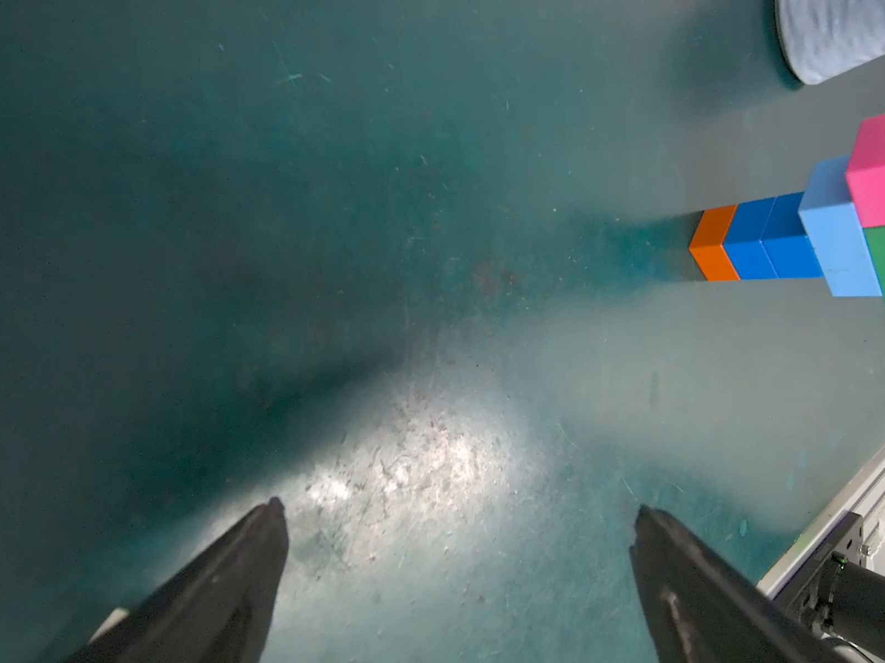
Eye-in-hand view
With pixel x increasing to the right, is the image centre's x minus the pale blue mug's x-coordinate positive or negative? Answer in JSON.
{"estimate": "negative"}
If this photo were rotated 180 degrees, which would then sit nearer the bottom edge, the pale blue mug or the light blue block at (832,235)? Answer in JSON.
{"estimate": "the pale blue mug"}
